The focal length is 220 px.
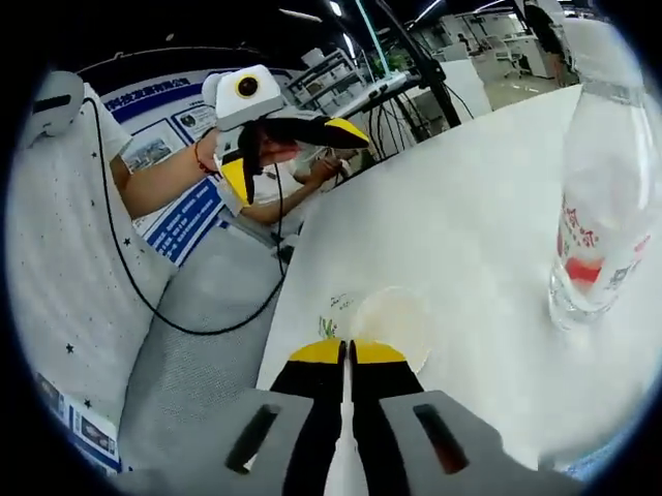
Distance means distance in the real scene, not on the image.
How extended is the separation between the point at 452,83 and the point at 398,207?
5.771 feet

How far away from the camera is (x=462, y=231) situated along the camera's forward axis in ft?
0.693

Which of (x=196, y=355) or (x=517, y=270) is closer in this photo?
(x=517, y=270)

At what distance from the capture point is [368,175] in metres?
0.461

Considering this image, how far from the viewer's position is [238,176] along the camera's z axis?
0.145 metres

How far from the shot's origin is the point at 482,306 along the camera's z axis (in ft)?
0.484

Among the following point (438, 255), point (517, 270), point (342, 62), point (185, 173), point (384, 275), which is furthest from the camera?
point (342, 62)

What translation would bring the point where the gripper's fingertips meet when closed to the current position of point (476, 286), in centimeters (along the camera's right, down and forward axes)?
(10.5, -1.5, 3.5)

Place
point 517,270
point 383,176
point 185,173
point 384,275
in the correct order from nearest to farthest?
point 517,270, point 384,275, point 185,173, point 383,176

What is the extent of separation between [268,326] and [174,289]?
166 millimetres

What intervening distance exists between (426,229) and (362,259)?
0.090 meters

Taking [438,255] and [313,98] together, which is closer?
[438,255]

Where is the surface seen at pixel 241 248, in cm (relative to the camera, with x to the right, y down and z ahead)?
(-18.3, 1.4, 36.5)

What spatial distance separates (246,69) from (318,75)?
4.775 meters

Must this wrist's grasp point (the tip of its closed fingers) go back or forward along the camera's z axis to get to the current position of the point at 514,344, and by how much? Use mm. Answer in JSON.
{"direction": "back", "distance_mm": 19}

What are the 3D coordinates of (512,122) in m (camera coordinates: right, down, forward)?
(0.320, -0.224, 0.272)

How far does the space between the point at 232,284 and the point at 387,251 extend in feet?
0.798

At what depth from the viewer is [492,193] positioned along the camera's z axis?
0.705ft

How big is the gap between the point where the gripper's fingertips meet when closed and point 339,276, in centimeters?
16.0

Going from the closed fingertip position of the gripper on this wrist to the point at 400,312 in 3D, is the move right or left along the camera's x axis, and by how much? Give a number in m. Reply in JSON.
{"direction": "right", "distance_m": 0.025}

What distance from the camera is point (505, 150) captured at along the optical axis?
244mm

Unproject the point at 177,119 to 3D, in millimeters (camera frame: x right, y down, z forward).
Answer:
(-1506, -1106, 1317)

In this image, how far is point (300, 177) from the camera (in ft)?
3.625

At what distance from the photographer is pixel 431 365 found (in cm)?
14.1

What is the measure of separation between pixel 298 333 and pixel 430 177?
11.75 inches

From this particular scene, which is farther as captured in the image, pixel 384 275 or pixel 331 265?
pixel 331 265

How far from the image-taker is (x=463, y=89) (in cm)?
126.6
